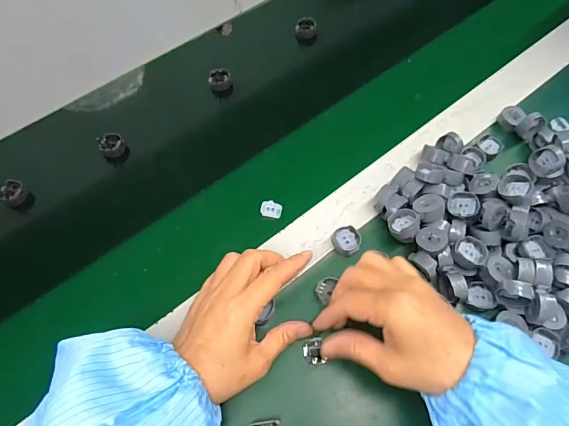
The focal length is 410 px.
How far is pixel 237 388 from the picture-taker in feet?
1.015

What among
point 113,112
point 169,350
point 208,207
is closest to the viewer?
point 169,350

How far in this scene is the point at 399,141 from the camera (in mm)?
474

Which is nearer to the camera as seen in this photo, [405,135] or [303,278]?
[303,278]

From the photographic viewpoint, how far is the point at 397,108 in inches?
19.93

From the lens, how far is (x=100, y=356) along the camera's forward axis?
286 millimetres

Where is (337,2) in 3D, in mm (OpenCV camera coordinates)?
(157, -628, 1224)

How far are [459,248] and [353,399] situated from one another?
165mm

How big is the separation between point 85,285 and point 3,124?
0.277 metres

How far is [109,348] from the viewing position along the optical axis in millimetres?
293

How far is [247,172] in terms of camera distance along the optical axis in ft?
1.462

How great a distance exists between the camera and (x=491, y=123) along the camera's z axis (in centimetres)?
47.8

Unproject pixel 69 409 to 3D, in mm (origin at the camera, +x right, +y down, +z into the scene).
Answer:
(-133, 122, 254)

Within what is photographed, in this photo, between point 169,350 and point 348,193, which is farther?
point 348,193

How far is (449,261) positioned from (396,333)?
12.4cm

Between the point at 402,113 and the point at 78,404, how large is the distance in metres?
0.437

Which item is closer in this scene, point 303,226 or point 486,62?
point 303,226

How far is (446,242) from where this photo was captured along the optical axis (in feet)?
1.225

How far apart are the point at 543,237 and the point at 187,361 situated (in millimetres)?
336

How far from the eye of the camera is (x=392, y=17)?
1.259 metres

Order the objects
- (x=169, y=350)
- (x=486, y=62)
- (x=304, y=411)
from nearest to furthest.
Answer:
(x=169, y=350) < (x=304, y=411) < (x=486, y=62)

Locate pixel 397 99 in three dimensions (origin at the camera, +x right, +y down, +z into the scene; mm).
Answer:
(142, -143, 514)

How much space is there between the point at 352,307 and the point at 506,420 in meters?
0.117
